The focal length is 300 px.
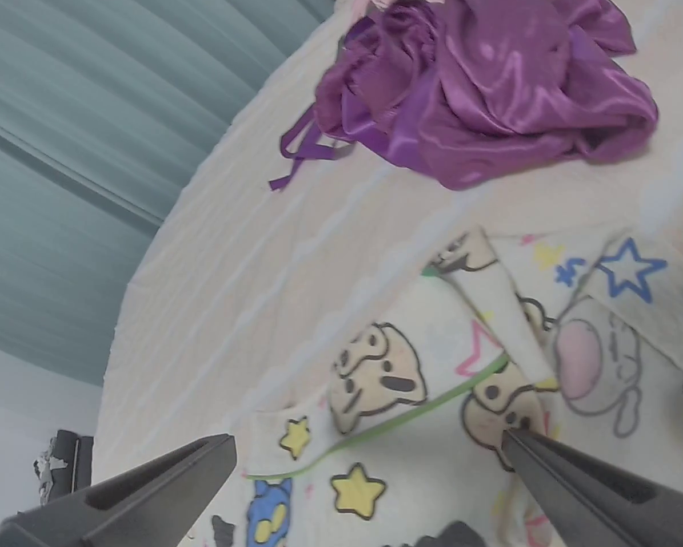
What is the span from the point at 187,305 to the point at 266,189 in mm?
193

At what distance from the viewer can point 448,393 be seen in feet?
0.325

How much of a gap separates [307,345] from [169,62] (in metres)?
1.444

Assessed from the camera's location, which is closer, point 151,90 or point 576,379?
point 576,379

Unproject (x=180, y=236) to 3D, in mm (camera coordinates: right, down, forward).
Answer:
(-389, -93, 668)

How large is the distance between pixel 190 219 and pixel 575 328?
73.7 cm

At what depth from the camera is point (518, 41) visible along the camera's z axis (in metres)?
0.108

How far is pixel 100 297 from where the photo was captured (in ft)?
4.940

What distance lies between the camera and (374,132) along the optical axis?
23.0cm

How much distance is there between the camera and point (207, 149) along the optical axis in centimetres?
127.8

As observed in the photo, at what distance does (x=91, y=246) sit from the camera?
1332mm

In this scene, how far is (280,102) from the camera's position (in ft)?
1.845

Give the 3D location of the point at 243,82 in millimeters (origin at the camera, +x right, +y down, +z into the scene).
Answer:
(-440, -843, 1156)

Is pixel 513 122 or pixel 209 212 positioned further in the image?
pixel 209 212

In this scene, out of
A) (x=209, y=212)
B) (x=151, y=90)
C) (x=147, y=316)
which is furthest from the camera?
(x=151, y=90)

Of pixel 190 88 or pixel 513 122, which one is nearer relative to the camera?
pixel 513 122

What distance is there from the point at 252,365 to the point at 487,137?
210 mm

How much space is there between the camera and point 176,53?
3.272 ft

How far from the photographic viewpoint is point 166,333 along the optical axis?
0.419 metres

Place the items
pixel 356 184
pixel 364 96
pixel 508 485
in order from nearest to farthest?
pixel 508 485
pixel 364 96
pixel 356 184

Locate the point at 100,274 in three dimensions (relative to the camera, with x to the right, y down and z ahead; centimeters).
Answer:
(-138.0, -0.8, 143.4)

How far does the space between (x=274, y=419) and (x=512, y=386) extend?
135 mm

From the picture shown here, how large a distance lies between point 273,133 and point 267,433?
18.16 inches
